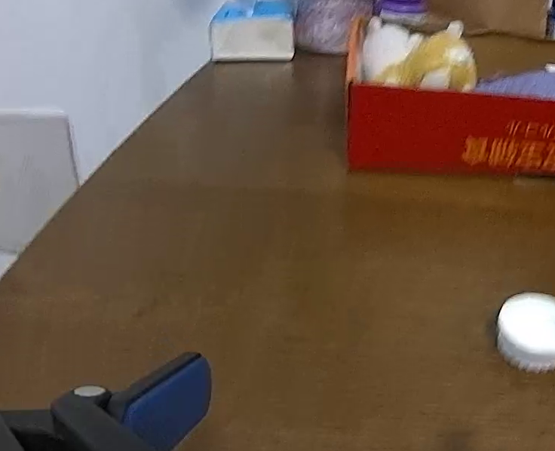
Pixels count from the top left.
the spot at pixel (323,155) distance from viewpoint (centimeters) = 44.3
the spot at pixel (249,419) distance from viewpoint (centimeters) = 23.2
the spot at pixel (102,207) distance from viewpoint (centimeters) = 38.6
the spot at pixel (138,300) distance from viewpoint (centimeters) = 30.2
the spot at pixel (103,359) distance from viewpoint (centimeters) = 26.5
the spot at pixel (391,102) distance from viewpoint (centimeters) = 38.0
